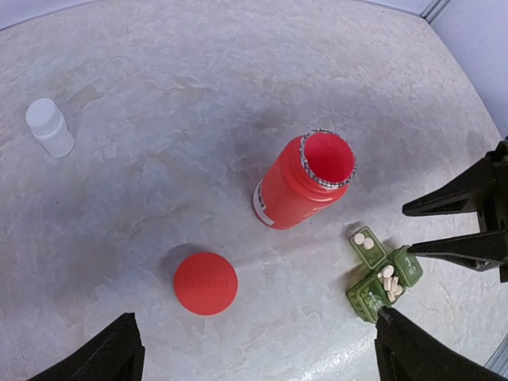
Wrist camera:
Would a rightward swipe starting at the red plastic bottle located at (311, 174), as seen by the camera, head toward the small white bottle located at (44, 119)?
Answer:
No
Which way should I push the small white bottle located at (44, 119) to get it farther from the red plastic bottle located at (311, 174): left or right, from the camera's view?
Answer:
Left
